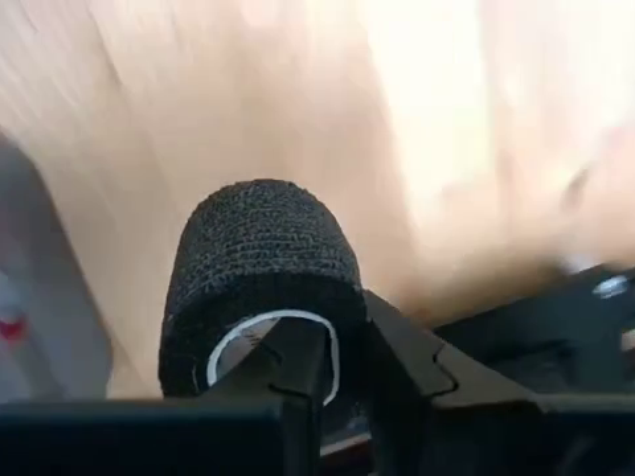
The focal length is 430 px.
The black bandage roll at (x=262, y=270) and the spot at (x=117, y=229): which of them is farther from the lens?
Looks like the spot at (x=117, y=229).
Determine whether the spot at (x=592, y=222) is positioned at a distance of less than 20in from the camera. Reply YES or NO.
YES
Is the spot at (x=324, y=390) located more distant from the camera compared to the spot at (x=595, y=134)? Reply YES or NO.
NO
